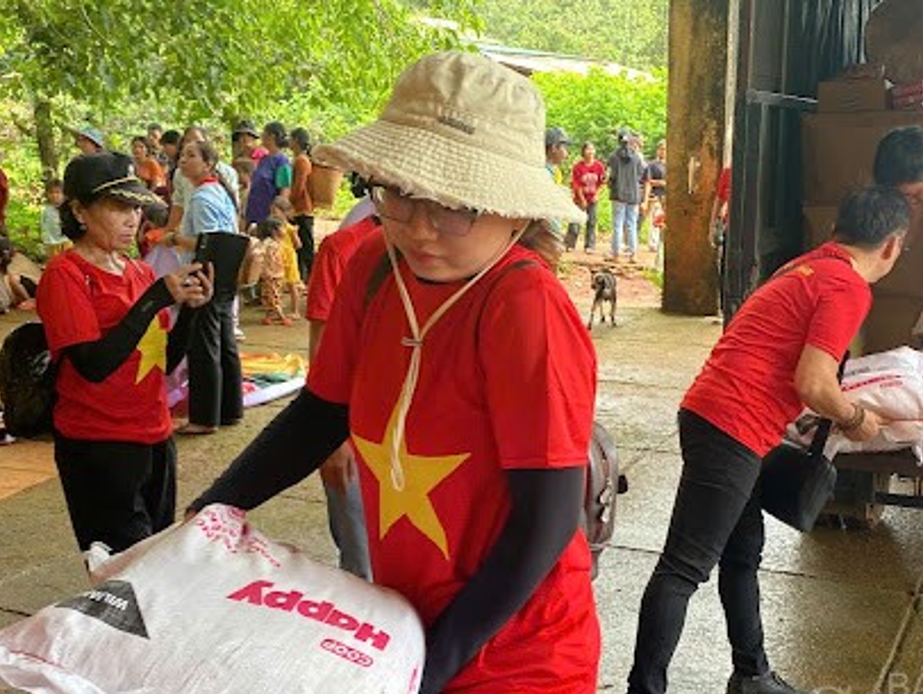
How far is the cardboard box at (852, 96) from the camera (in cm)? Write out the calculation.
Edges: (817, 94), (887, 92)
Real size: about 33.6 cm
Size in the image = sqrt((887 - 817)^2 + (94 - 92)^2) = 70 px
Focal length: about 1250 px
Distance = focal length * real size / size in the image = 1250 * 33.6 / 70 = 600.0 cm
